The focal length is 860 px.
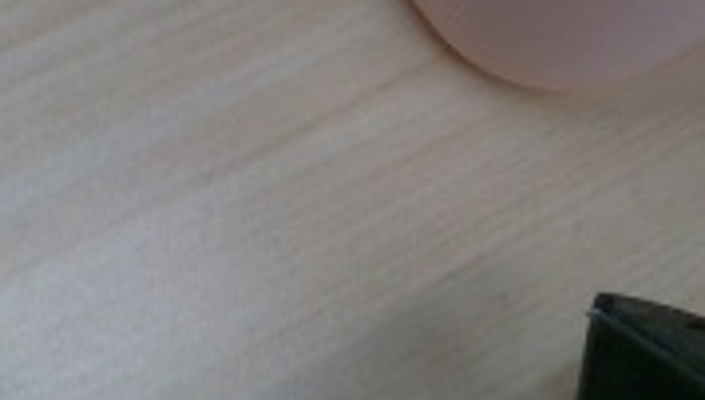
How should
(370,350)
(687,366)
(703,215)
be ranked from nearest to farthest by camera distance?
(687,366)
(370,350)
(703,215)

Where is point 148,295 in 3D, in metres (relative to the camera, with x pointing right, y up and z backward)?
(-0.026, -0.012, -0.107)

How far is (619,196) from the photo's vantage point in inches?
5.20

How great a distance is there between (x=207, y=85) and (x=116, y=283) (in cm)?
3.2

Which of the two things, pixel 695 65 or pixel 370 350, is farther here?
pixel 695 65

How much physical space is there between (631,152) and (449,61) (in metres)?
0.029

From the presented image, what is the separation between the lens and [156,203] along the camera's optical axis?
11.2 centimetres

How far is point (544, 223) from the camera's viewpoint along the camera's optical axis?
0.416 ft

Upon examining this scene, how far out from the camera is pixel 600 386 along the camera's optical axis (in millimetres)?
93

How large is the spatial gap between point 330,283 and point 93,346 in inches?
1.27

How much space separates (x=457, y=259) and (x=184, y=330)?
0.038m

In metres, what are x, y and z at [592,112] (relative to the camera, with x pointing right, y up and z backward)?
(0.033, 0.012, -0.137)

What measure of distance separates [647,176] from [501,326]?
0.033 m

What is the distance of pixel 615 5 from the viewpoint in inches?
4.58

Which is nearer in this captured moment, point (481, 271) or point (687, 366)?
point (687, 366)

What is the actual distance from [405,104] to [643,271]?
0.040 m

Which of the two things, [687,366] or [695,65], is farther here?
[695,65]

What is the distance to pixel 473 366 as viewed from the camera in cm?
11.5

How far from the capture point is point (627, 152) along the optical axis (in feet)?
0.444

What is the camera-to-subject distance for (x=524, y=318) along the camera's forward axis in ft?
0.394

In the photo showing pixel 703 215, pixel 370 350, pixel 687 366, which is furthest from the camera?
pixel 703 215

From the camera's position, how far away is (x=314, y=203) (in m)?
0.118

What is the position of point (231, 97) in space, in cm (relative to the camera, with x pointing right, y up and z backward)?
(-1.7, 1.4, -12.1)
